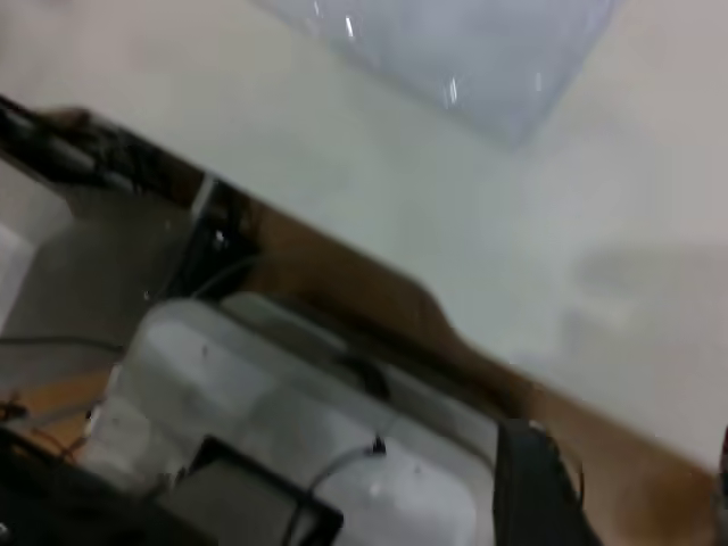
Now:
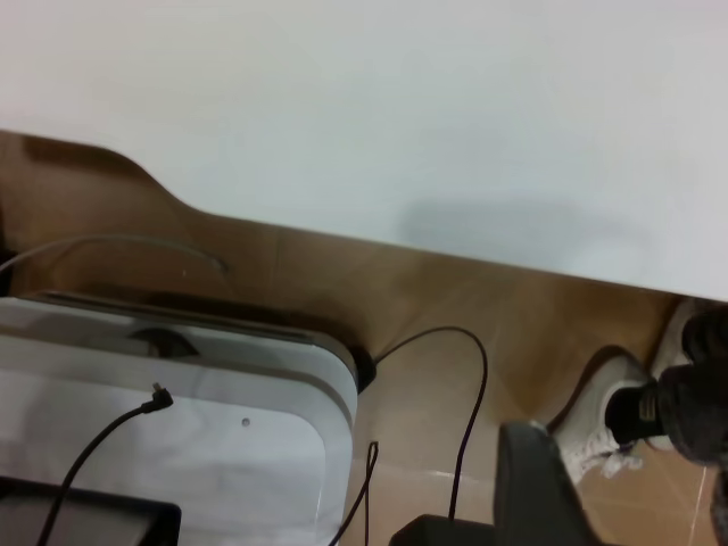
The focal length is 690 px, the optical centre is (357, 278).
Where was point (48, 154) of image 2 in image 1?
hidden
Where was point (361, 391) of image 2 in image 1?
hidden
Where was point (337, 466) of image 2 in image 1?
[481, 539]
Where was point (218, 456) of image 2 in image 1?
[387, 491]
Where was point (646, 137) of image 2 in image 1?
out of view
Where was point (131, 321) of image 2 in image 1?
[345, 347]
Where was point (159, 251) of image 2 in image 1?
[373, 283]
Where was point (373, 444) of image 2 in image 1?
hidden
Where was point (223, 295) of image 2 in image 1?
[414, 337]
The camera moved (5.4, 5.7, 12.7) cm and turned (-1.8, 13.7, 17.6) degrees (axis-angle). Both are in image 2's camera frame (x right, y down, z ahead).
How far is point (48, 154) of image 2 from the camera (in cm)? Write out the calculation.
Match in image 1: hidden, so can't triangulate
Depth ≈ 121.8 cm
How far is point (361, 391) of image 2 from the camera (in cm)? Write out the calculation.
Match in image 1: hidden, so can't triangulate
Depth ≈ 126.8 cm
